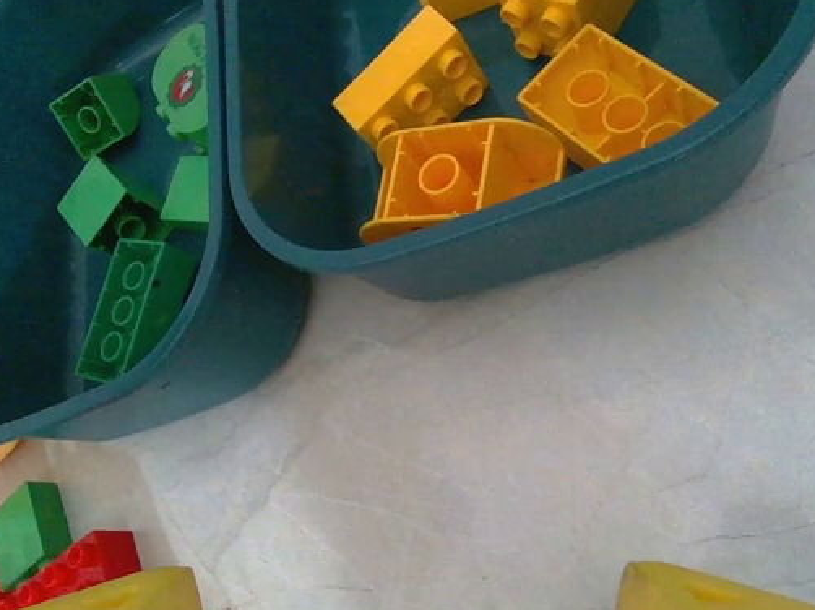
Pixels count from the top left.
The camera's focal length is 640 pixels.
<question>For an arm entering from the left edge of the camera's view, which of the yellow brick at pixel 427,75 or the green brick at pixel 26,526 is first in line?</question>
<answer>The green brick.</answer>
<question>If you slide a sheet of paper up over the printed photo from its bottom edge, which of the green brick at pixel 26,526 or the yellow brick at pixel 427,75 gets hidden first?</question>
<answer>The green brick.</answer>
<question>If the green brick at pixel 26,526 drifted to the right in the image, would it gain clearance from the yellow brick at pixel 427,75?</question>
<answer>No.</answer>
